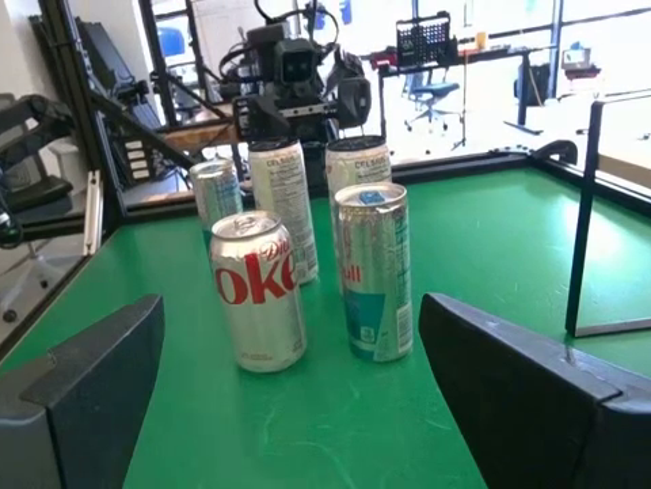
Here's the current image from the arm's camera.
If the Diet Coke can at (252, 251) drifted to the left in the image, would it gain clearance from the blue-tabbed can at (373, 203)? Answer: yes
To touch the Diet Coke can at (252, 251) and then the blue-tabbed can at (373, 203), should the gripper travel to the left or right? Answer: right
